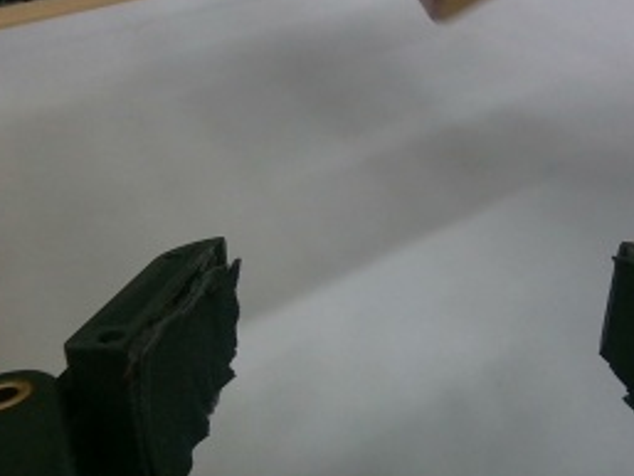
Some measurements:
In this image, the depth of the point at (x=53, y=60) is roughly 36.2 centimetres.
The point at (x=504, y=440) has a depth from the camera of 16.7 centimetres.
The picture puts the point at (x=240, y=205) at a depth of 25.4 centimetres.
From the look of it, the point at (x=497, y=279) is 21.4 centimetres from the camera.
